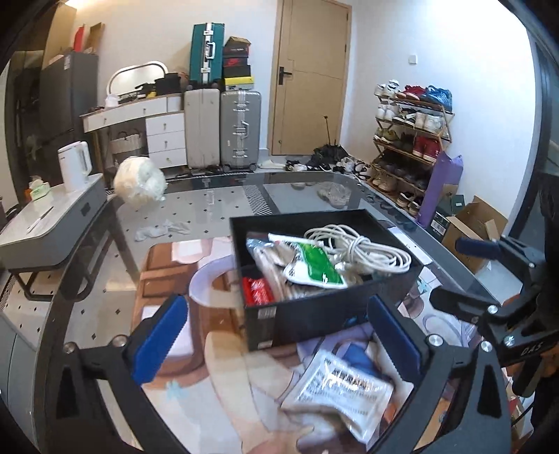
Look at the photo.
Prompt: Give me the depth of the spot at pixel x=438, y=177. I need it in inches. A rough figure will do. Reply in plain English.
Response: Seen from the camera, the spot at pixel x=438, y=177 lies at a depth of 43in.

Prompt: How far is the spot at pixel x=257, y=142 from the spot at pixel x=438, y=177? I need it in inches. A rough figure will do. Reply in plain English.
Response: As the crow flies, the spot at pixel x=257, y=142 to the spot at pixel x=438, y=177 is 59in.

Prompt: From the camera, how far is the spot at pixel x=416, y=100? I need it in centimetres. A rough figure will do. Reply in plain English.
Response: Along the camera's viewing axis, the spot at pixel x=416, y=100 is 109cm out.

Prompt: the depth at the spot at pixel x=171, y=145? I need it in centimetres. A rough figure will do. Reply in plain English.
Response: The camera is separated from the spot at pixel x=171, y=145 by 157cm.

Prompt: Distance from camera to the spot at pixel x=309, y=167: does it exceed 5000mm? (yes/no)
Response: no

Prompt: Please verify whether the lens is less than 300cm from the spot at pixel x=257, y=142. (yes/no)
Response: yes

